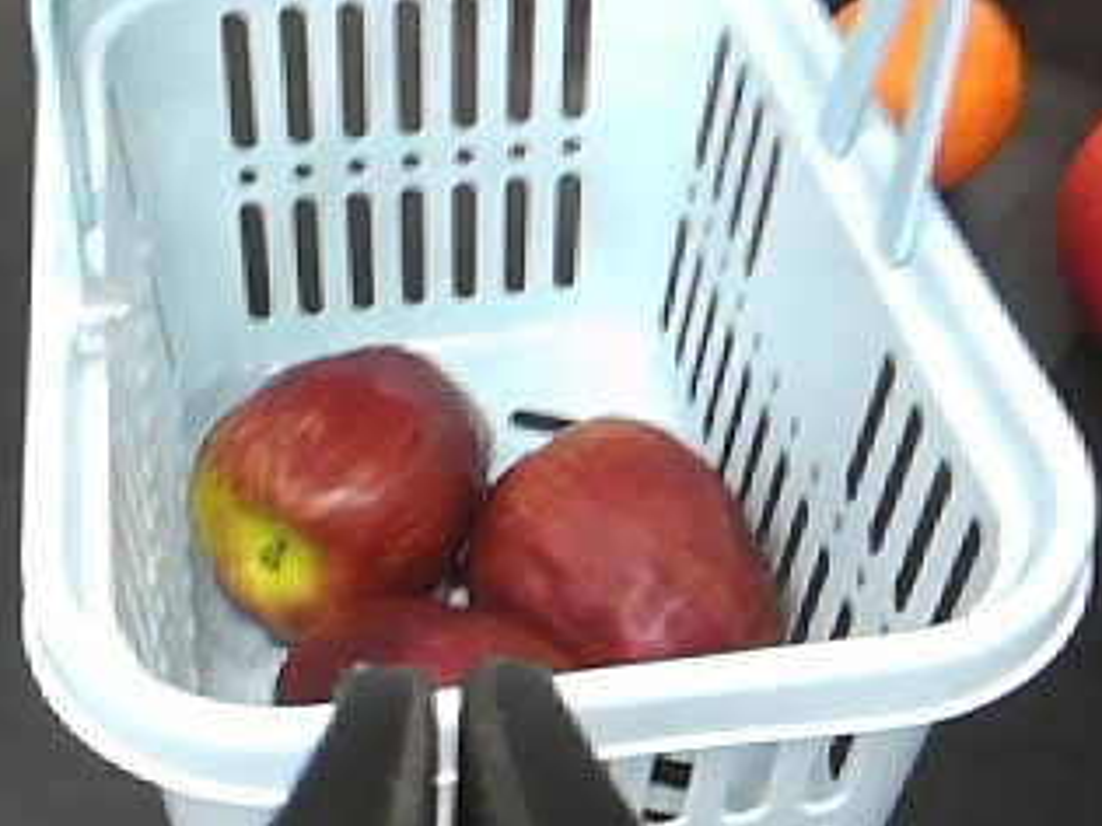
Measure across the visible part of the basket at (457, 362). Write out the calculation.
Actual size ≈ 20.1 cm
Edge pixels: (29, 362), (1033, 362)
Size in pixels = 1033 - 29 = 1004 px
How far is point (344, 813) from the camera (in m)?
0.094
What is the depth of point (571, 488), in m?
0.434
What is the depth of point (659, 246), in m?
0.539
